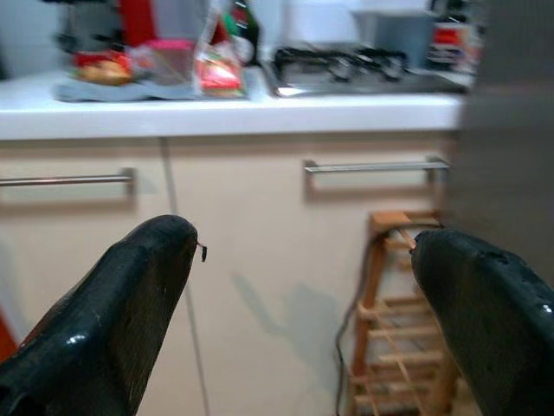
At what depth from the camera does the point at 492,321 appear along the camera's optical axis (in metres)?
0.069

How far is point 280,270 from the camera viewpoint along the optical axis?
56.8cm

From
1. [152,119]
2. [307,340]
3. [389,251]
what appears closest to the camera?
[152,119]

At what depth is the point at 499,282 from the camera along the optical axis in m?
0.068

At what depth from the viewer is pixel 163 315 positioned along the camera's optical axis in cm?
8.4

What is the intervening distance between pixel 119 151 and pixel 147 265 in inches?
17.10

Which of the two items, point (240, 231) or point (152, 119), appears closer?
point (152, 119)

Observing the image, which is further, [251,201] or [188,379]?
[188,379]

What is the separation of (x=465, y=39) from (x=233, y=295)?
2.342 ft

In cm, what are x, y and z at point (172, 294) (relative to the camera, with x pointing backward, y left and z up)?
(-9.0, 2.7, -2.3)

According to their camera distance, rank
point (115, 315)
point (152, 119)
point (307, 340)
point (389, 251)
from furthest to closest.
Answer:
point (307, 340) → point (389, 251) → point (152, 119) → point (115, 315)

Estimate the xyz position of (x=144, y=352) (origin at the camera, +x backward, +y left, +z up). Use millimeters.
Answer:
(-73, 28, -31)

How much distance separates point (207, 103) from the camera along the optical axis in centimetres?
45.0

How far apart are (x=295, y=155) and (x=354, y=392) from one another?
1.622ft

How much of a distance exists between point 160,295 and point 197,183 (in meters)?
0.421

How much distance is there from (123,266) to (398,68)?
52.8cm

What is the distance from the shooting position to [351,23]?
701mm

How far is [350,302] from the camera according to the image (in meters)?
0.613

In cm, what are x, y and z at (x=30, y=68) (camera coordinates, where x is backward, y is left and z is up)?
(-89.3, 62.6, 34.5)

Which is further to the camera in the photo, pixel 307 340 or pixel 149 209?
pixel 307 340

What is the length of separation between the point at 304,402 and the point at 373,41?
81.9cm

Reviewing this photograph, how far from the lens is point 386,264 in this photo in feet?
1.798

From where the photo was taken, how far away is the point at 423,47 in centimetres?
79.1
